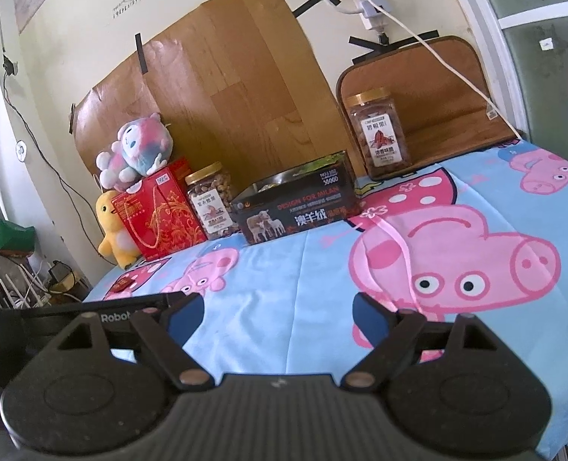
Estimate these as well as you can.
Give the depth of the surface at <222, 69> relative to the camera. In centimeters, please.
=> 56.5 cm, roughly.
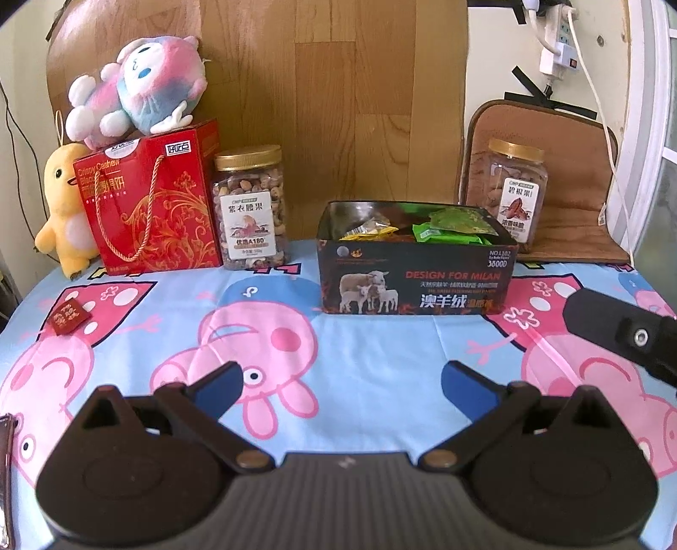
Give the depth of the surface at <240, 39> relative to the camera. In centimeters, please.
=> 35.9 cm, roughly.
